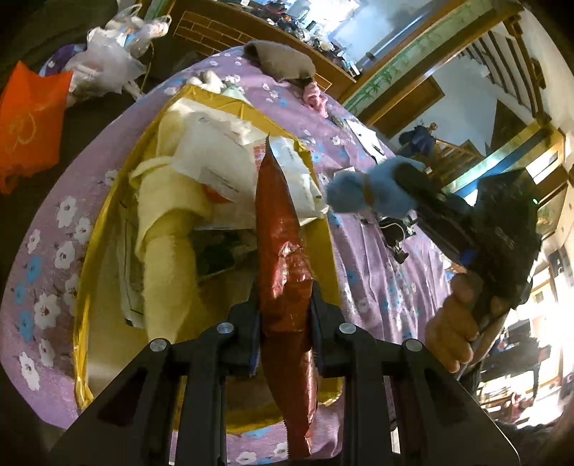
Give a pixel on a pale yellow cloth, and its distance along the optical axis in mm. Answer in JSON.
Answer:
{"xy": [169, 258], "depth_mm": 103}

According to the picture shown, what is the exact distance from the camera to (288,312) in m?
0.09

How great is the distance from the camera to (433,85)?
301.0 cm

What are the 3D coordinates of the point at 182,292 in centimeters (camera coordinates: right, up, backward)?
(-5.2, -3.0, -10.1)

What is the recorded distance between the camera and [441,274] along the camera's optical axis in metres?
0.56

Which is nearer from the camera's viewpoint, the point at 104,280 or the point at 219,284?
the point at 104,280

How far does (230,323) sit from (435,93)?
533.3 centimetres

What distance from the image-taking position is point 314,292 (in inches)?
3.94

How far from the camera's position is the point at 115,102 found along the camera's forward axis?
523 millimetres

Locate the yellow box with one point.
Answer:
(84, 323)

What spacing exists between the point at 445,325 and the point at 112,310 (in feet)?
0.89

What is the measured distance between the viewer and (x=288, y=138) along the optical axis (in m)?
0.25

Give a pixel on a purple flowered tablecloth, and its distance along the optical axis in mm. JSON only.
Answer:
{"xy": [373, 283], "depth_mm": 312}

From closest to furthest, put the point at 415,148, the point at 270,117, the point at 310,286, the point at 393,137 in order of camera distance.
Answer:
1. the point at 310,286
2. the point at 270,117
3. the point at 415,148
4. the point at 393,137

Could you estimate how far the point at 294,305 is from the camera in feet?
0.30

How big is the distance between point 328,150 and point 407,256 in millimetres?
273

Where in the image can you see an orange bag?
[29,118]

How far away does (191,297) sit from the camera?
0.10 m

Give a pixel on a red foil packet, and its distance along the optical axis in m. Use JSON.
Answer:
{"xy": [282, 251], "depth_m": 0.099}

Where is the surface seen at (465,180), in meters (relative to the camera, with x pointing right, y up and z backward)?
(2.000, 0.601, -1.792)

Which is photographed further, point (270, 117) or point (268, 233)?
point (270, 117)

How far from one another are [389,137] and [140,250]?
198.83 inches

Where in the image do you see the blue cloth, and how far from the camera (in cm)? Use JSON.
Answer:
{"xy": [358, 191], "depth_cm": 16.3}
